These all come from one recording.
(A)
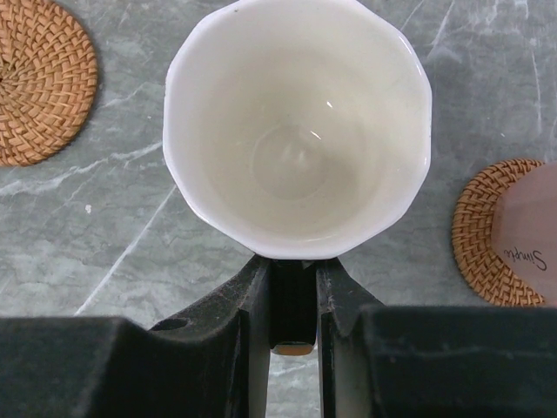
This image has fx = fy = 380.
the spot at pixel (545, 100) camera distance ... 24.0 centimeters
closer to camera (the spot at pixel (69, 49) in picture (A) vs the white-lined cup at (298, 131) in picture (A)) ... The white-lined cup at (298, 131) in picture (A)
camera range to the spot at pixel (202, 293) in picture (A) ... 23.1 centimeters
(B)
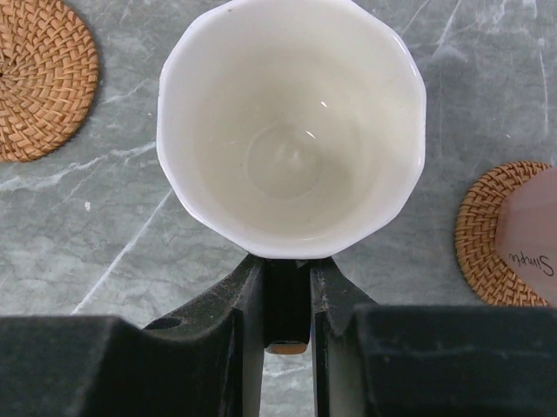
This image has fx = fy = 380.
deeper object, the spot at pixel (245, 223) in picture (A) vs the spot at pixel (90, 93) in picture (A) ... The spot at pixel (90, 93) in picture (A)
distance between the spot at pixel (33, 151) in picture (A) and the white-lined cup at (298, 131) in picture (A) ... 16.9 centimeters
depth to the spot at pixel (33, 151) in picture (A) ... 23.0 centimeters
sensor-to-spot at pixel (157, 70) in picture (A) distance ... 23.9 centimeters
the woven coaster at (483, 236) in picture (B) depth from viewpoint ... 22.5 centimeters
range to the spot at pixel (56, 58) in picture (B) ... 22.9 centimeters
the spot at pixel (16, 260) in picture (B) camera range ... 22.7 centimeters
